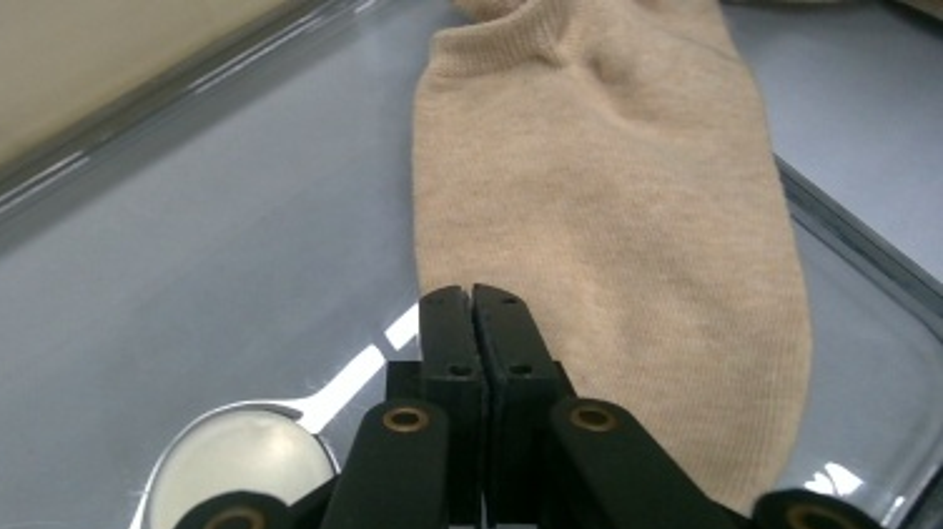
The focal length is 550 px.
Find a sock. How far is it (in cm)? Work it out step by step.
Position in the image: (600, 196)
Edge pixels: (417, 255), (796, 255)
Size in the image = 796 - 417 = 379 px
Real size ≈ 7.5 cm
Depth = focal length * real size / size in the image = 550 * 7.5 / 379 = 10.9 cm
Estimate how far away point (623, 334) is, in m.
0.11
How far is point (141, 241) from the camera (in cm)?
13.0
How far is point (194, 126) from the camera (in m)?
0.14
